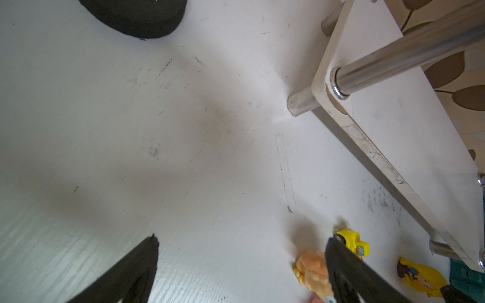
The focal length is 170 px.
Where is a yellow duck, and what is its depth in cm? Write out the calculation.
Position in the image: (423, 278)
Opposite edges: (415, 289), (427, 266)
Size in pixels = sqrt((427 - 415)^2 + (289 - 266)^2) = 26 px
Real size ≈ 4.3 cm
Distance from the camera = focal length * real size / size in pixels = 170 * 4.3 / 26 = 28.1 cm
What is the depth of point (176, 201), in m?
0.147
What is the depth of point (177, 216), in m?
0.146
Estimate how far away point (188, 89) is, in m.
0.163
